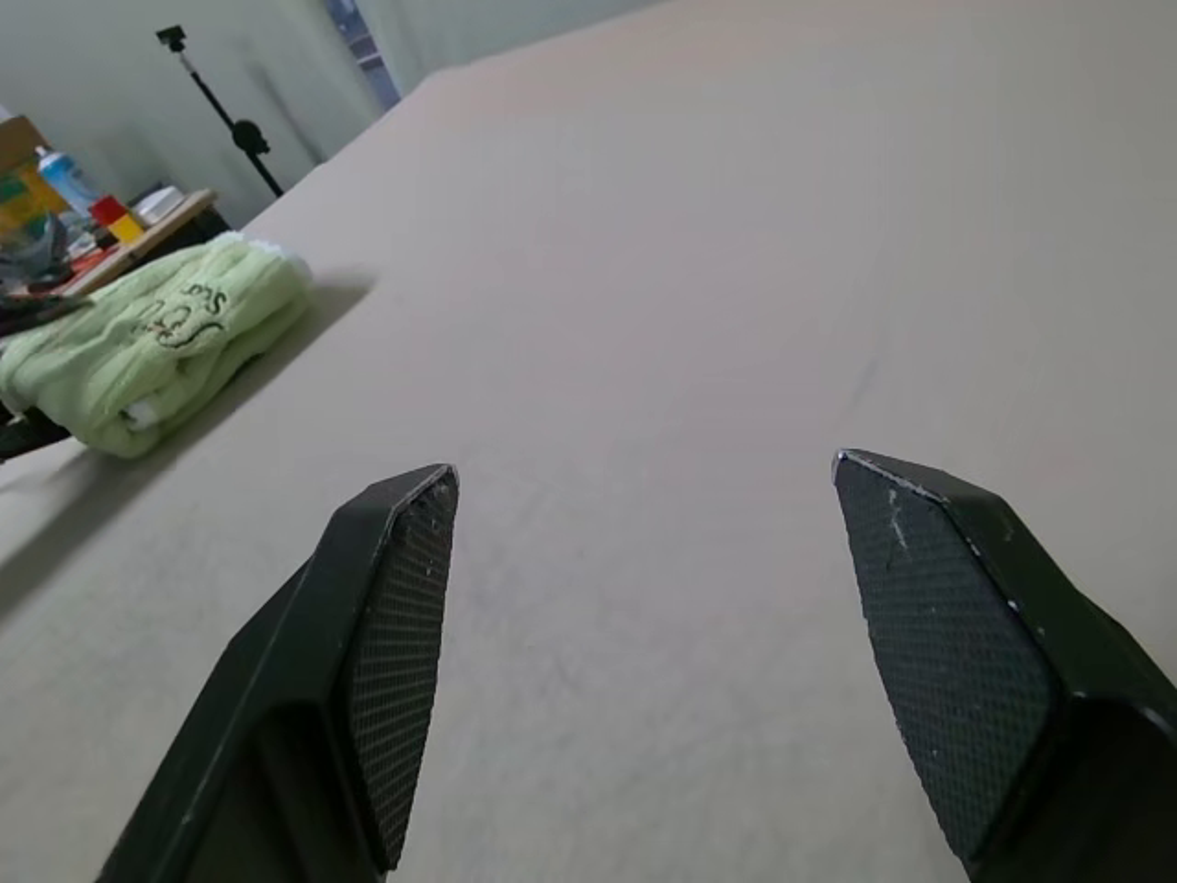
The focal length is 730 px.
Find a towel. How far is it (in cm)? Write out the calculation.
Location: (157, 341)
Endpoints: (46, 415), (306, 269)
Size in the image = sqrt((306 - 46)^2 + (415 - 269)^2) = 298 px
True size ≈ 15.5 cm
Distance from the camera = focal length * true size / size in the image = 730 * 15.5 / 298 = 38.0 cm
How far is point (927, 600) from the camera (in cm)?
7.9
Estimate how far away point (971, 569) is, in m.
0.07
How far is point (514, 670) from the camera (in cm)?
18.5
